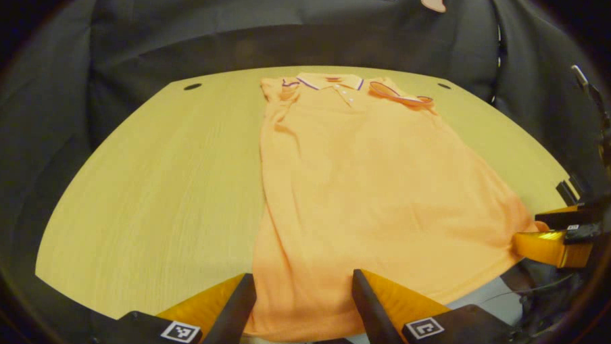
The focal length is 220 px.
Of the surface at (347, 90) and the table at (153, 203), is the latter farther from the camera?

no

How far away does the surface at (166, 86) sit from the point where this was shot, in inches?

Estimated at 24.2 inches.

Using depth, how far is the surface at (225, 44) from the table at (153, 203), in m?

0.688 metres or so.

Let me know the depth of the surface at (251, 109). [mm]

Roughly 396 millimetres from the viewpoint.

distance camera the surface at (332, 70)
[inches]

Looks like 25.9 inches.

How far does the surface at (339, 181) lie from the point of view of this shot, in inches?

Maybe 9.5 inches.

